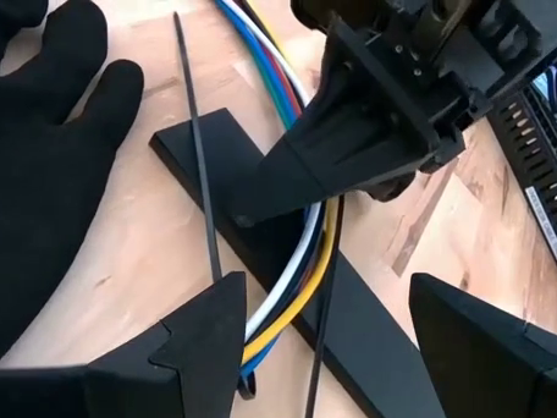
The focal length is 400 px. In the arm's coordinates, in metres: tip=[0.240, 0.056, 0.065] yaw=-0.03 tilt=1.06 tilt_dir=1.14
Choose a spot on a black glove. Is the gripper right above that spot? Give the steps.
Black glove: at (6, 169)
Going straight down, the gripper lands at: (214, 355)
Offset right in the image ≈ -0.089 m
Offset up in the image ≈ 0.041 m
Image right, in the arm's axes = (cos(yaw), sin(yaw)) = (cos(-0.03), sin(-0.03)) = (1.000, -0.030)
Image up, in the arm's axes = (-sin(yaw), cos(yaw)) = (0.030, 1.000)
Move = offset right × image right + offset up × image up = -0.089 × (1.000, -0.030) + 0.041 × (0.030, 1.000) = (-0.088, 0.044) m
Goal = tip + move = (0.240, 0.056) + (-0.088, 0.044) = (0.152, 0.100) m
Length of the move = √((-0.088)² + 0.044²) = 0.098 m
Lined up (within 0.02 m)? 0.098 ≥ 0.02, so no
